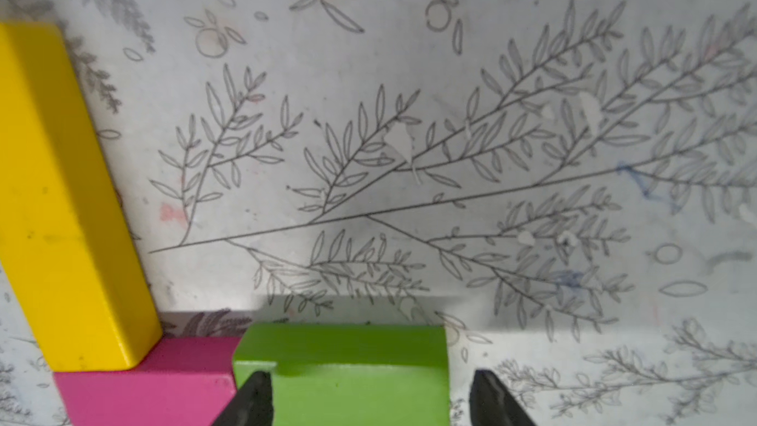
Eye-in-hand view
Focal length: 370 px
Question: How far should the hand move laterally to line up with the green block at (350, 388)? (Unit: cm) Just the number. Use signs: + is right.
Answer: -0.6

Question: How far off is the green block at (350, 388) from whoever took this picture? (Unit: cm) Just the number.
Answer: 10.1

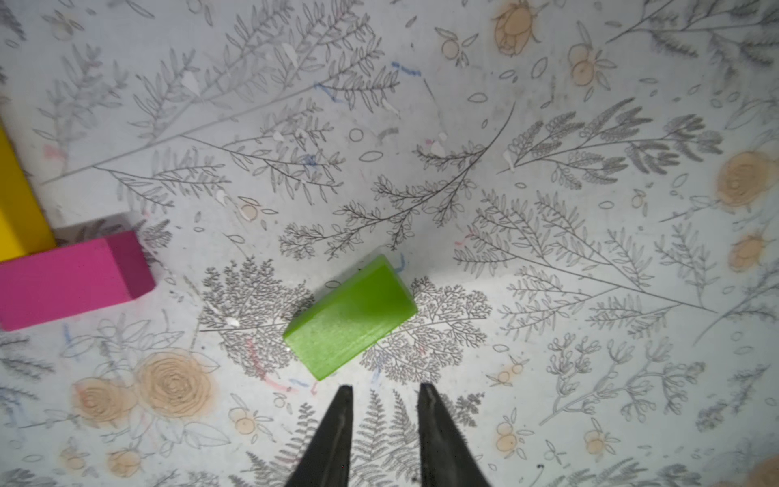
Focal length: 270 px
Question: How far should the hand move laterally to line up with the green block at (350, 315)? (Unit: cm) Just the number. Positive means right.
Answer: -1.8

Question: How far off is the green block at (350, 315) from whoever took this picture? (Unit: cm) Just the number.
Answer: 13.0

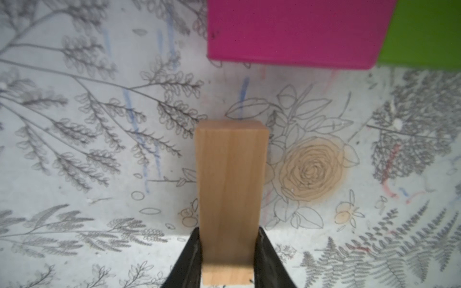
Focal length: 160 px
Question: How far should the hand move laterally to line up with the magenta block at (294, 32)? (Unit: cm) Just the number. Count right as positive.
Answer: 2.1

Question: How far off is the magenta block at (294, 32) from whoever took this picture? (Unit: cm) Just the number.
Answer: 5.4

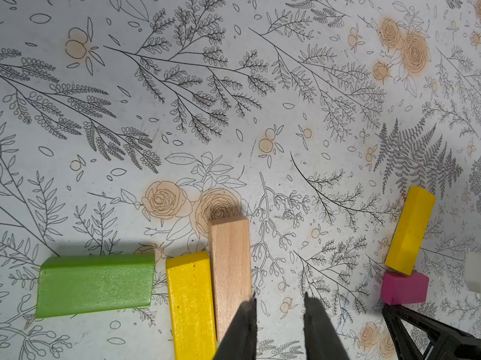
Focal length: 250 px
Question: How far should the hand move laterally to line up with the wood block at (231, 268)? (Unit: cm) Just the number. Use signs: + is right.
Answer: -3.4

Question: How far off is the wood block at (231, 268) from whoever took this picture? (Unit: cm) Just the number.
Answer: 19.7

